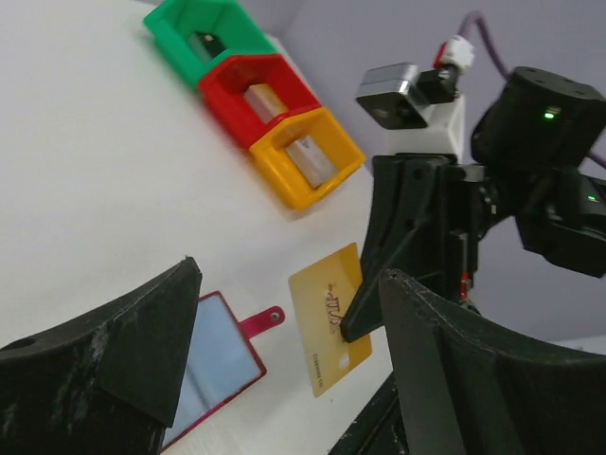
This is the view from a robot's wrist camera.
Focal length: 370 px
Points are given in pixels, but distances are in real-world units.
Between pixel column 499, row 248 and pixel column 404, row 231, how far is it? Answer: approximately 22.9 in
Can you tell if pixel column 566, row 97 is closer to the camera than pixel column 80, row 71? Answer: yes
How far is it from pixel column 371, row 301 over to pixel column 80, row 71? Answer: approximately 17.9 in
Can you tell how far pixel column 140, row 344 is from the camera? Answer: approximately 3.5 in
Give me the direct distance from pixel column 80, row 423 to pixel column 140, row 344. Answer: approximately 0.9 in
